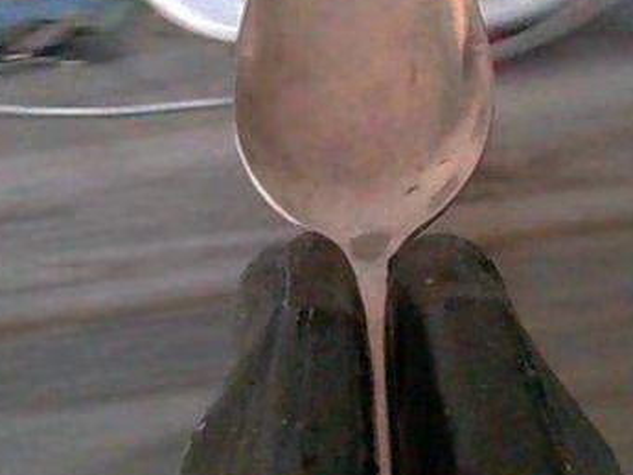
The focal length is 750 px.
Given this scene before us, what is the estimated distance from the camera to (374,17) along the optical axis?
0.124m

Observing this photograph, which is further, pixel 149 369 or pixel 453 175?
pixel 149 369

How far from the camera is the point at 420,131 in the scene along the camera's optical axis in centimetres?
12.0

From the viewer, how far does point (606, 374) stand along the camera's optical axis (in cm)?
18.0

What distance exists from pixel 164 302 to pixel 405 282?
0.151 m

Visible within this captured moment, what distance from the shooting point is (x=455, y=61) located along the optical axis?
12.1 cm

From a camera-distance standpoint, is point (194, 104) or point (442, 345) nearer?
point (442, 345)

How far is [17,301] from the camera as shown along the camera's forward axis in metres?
0.236

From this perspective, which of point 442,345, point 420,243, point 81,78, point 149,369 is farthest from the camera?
point 81,78

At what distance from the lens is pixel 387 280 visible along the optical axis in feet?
0.311

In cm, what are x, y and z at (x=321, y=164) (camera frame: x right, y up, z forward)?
(0.1, 1.2, 12.2)

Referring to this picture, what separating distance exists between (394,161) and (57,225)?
190 millimetres

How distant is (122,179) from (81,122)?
7.3cm

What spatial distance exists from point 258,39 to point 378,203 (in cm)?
3.5

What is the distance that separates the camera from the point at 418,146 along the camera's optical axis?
0.119m

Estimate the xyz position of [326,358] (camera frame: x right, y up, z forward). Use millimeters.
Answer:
(1, -11, 69)

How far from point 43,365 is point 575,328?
14.5 cm

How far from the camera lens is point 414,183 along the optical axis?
0.119 metres

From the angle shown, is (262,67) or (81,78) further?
(81,78)

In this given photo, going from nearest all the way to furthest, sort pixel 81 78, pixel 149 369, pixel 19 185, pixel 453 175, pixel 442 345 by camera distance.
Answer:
pixel 442 345 < pixel 453 175 < pixel 149 369 < pixel 19 185 < pixel 81 78

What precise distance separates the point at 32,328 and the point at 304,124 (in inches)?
5.38

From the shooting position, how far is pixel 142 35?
0.442m

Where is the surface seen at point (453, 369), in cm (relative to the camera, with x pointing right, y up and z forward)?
(1.3, -1.2, 6.8)
